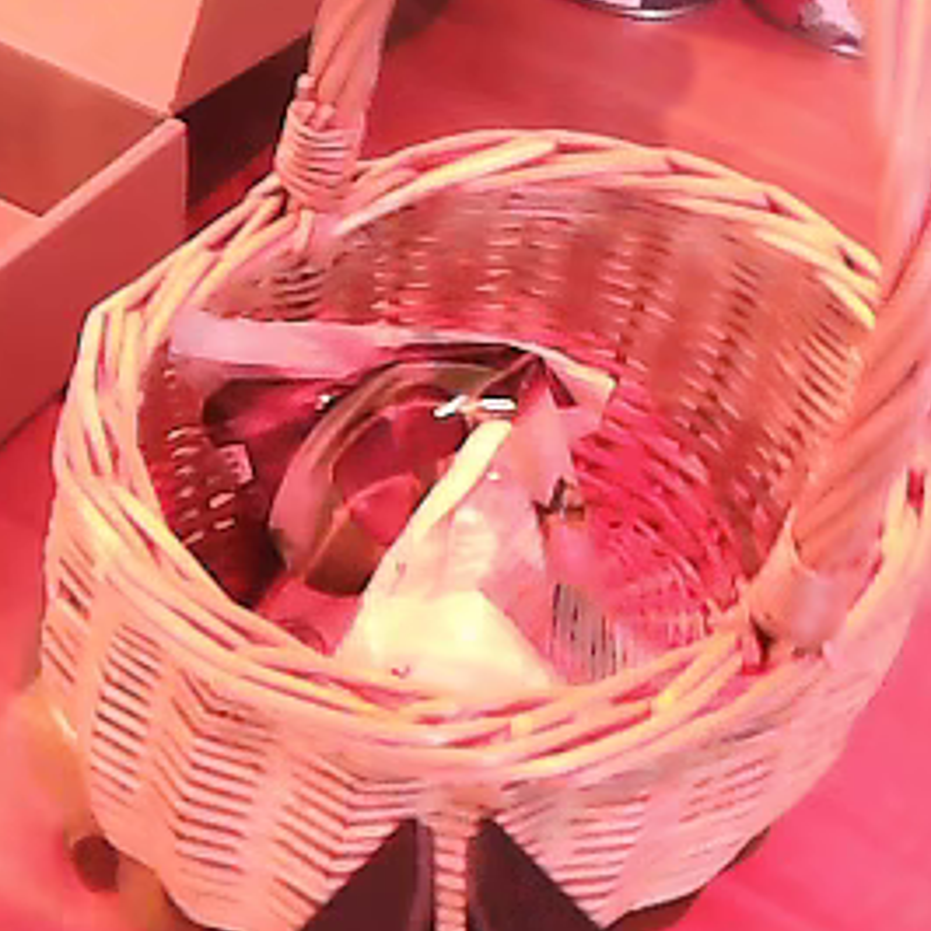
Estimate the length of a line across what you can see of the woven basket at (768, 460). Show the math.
True size ≈ 18.2 cm
Opposite edges: (263, 185), (914, 602)
Apparent size = √((914 - 263)² + (602 - 185)²) = 773 px
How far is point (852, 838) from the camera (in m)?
0.43
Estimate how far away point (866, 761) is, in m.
0.45
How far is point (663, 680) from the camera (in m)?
0.31
